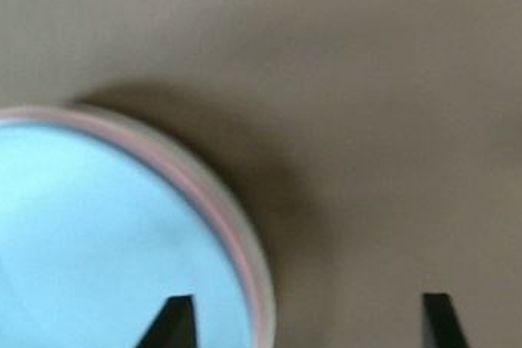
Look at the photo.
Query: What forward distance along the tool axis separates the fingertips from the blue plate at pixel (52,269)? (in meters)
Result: approximately 0.139 m
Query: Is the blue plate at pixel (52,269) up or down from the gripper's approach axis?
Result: down
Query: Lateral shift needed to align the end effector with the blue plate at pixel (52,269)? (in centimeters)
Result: left: 14.1 cm
